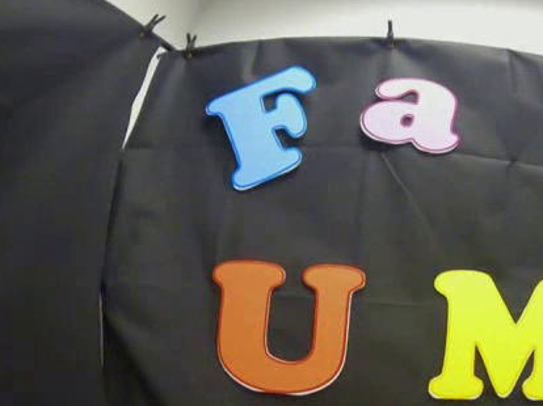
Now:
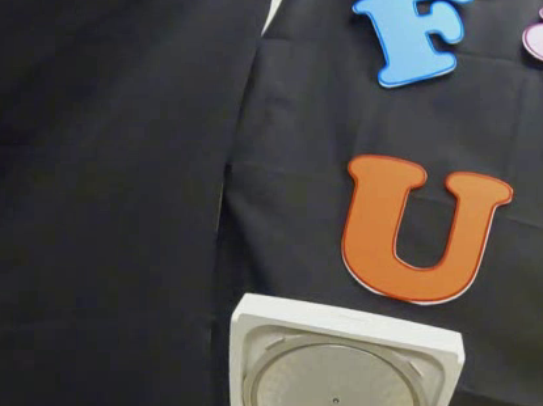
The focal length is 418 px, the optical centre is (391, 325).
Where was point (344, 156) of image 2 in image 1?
[209, 263]
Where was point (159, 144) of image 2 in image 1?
[43, 262]
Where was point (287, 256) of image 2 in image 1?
[169, 366]
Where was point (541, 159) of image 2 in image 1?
[387, 239]
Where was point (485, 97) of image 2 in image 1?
[331, 187]
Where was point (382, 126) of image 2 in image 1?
[240, 229]
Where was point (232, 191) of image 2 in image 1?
[111, 310]
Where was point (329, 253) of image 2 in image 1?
[207, 359]
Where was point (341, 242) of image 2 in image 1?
[217, 348]
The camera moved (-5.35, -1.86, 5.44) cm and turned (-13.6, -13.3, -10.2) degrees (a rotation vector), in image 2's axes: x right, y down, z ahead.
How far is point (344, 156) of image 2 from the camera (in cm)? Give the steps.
In image 1: (209, 263)
Lens distortion: too large to triangulate
Depth by eye ≈ 74.0 cm
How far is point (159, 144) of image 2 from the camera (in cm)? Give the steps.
In image 1: (43, 262)
Lens distortion: too large to triangulate
Depth by eye ≈ 60.8 cm
